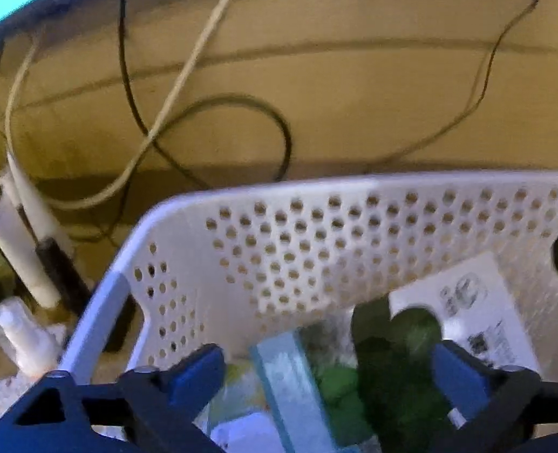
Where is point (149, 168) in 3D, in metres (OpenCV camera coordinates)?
(-0.158, -0.071, 0.467)

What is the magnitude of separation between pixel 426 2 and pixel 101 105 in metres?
0.376

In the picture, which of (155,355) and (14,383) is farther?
(14,383)

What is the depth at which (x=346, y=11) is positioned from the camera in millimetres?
314

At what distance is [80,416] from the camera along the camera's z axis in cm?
7.1

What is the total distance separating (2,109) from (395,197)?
0.588 meters

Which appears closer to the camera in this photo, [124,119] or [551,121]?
[551,121]

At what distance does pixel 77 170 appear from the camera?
515 millimetres

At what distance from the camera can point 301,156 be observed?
413 millimetres

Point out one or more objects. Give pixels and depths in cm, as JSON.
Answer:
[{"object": "white seed packet", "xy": [482, 307], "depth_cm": 23.1}, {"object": "white perforated basket", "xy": [369, 232], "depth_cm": 24.8}]

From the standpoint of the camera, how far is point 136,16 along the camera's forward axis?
1.215 ft

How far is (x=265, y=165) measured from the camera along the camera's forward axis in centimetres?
43.1

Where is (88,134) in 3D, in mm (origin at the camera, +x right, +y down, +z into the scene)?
(-251, -121, 473)

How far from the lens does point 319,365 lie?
0.249 m

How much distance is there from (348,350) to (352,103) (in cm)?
22.9

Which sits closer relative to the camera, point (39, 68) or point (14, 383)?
point (14, 383)

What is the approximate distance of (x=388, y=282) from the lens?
0.267 m

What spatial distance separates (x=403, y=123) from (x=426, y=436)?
274 millimetres
